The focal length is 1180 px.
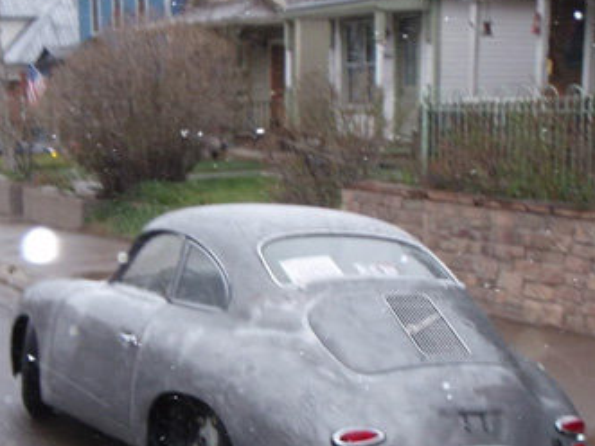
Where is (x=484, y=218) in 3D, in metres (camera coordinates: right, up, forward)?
(1.70, 0.04, 10.87)

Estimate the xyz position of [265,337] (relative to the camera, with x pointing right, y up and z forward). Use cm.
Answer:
(-15, -53, 552)

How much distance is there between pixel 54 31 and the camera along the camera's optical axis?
47.9 metres

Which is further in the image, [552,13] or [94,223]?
[552,13]

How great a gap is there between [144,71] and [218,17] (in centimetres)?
1240

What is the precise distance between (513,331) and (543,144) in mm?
1808

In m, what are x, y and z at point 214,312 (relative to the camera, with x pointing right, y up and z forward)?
(-0.41, -0.45, 5.90)

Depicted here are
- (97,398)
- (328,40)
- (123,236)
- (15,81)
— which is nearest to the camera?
(97,398)

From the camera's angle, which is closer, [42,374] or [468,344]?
[468,344]

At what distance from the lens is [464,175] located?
1147cm

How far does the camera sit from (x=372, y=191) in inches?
491

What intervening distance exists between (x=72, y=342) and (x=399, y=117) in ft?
25.5

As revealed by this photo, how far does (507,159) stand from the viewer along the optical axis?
36.5ft

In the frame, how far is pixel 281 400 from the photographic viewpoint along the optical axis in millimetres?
5188

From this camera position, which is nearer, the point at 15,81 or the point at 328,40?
the point at 328,40

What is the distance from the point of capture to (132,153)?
61.0 ft

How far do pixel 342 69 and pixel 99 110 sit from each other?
10307 mm

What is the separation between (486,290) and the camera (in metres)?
10.8

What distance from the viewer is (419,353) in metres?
5.46

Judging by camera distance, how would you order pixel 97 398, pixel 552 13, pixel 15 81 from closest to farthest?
pixel 97 398, pixel 552 13, pixel 15 81

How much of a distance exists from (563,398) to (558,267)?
447cm

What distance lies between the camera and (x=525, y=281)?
34.0 ft

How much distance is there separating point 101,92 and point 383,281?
1310 centimetres
